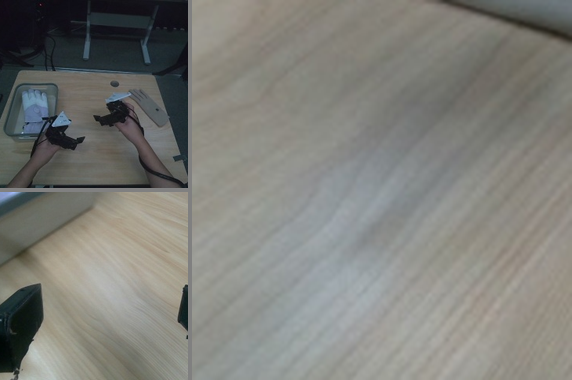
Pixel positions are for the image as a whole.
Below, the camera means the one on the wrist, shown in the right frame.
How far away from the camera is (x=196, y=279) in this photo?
213 millimetres

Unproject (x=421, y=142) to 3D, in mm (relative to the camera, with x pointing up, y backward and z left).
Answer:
(19, -258, -16)

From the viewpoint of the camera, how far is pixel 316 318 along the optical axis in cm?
20.7

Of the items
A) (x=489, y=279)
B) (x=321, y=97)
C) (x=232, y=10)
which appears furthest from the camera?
(x=232, y=10)

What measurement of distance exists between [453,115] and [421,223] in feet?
0.188

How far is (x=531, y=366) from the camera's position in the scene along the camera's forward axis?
201mm

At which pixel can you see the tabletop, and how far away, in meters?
(456,111), 0.270 meters

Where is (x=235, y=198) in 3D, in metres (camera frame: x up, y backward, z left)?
(-0.003, -0.234, 0.052)

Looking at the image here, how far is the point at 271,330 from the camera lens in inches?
8.00

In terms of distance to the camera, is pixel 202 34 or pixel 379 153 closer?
pixel 379 153

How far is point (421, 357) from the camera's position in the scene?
20.1 centimetres

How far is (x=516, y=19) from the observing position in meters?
0.310

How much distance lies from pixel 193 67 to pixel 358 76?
0.068 metres

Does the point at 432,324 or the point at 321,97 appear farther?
the point at 321,97

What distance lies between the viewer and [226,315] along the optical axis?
0.205m

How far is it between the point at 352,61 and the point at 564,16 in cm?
10.4

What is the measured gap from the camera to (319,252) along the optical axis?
22.2 centimetres

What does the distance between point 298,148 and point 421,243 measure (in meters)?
0.062
